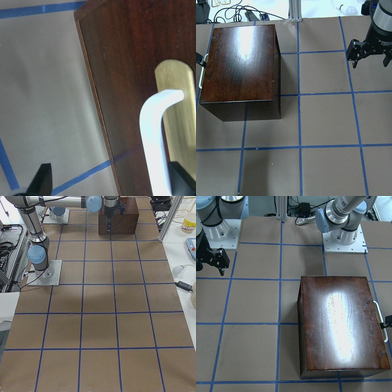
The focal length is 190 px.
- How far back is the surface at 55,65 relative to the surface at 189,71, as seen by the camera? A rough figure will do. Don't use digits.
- Twelve centimetres.
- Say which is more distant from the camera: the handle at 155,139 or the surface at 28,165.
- The surface at 28,165.
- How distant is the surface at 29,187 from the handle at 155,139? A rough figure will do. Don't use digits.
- Nine centimetres.
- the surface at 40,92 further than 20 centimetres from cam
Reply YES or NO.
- YES.
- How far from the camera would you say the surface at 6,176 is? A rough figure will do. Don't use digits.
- Twenty-three centimetres.
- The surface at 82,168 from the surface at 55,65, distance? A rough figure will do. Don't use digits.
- Sixteen centimetres.
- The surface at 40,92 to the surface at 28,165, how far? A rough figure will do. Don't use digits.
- Ten centimetres.
